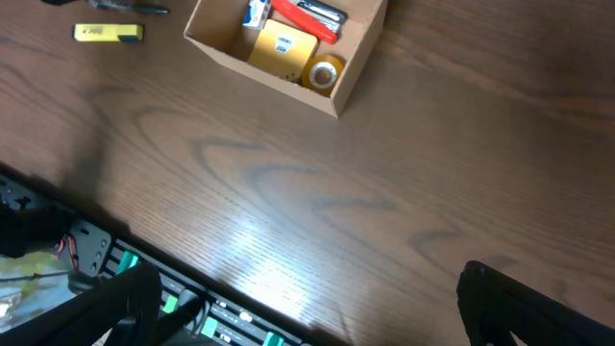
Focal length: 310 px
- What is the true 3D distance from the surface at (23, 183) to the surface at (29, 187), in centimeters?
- Straight line: 3.1 centimeters.
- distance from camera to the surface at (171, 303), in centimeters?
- Depth: 43.3 centimeters.
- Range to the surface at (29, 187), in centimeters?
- That's 48.2 centimeters.
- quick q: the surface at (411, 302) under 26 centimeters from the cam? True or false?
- False
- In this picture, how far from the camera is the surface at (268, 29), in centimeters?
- About 42.8 centimeters from the camera.
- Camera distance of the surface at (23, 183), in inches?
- 19.7 inches, roughly.
